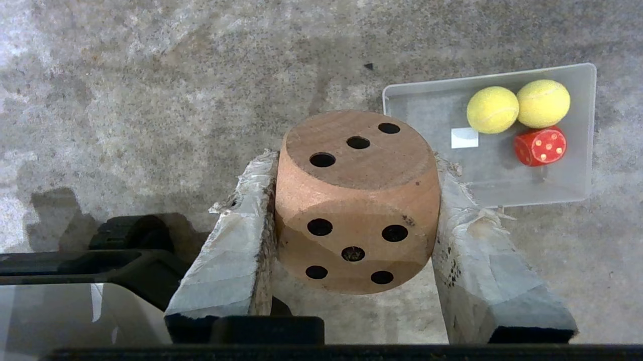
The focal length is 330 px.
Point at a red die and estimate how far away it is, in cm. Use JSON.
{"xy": [540, 146], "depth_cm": 44.3}
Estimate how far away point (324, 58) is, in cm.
49.1
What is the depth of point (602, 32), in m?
0.46
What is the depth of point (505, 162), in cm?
49.7
